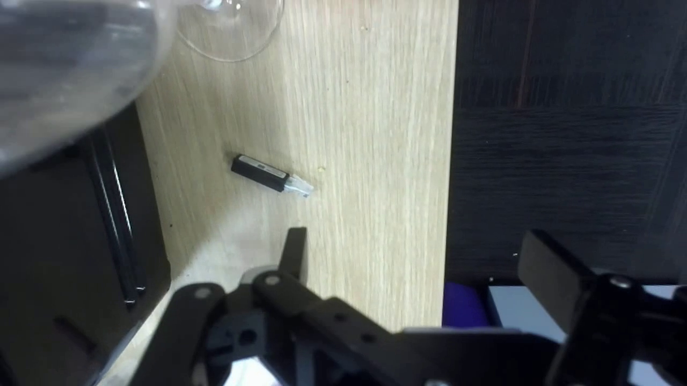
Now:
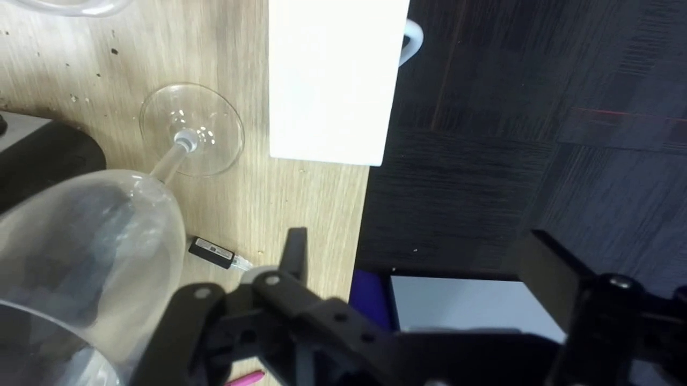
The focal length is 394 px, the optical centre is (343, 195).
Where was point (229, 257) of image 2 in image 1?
[283, 176]
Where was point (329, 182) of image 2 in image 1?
[403, 41]
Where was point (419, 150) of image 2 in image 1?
[507, 133]
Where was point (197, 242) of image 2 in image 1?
[241, 158]
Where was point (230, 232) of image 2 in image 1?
[281, 144]
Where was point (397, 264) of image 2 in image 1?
[495, 273]
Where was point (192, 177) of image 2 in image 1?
[227, 62]
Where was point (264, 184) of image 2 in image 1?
[316, 59]
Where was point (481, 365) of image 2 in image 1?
on the gripper
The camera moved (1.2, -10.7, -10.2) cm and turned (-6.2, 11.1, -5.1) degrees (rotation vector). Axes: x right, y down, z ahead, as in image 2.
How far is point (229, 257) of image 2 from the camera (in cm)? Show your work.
In image 1: (283, 176)
Lens distortion: small
With the camera's turn undone = (283, 176) rotated by (6.2, -11.1, 5.1) degrees = (204, 122)
Shift in y = 122 - 257 = -135 px
Pixels from centre = 122 - 195 = -73 px
Depth = (focal length * move down - pixels from centre * move ahead) / shift = (394 * (-10.7) - (-73) * (-10.2)) / (-135) = (-4215.8 - 744.6) / (-135) = -4960.4 / (-135) = 36.7 cm
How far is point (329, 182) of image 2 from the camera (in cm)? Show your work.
In image 1: (403, 41)
Lens distortion: small
With the camera's turn undone = (403, 41) rotated by (6.2, -11.1, 5.1) degrees = (343, -5)
Shift in y = -5 - 182 = -187 px
Pixels from centre = -5 - 195 = -200 px
Depth = (focal length * move down - pixels from centre * move ahead) / shift = (394 * (-10.7) - (-200) * (-10.2)) / (-187) = (-4215.8 - 2040) / (-187) = -6255.8 / (-187) = 33.5 cm
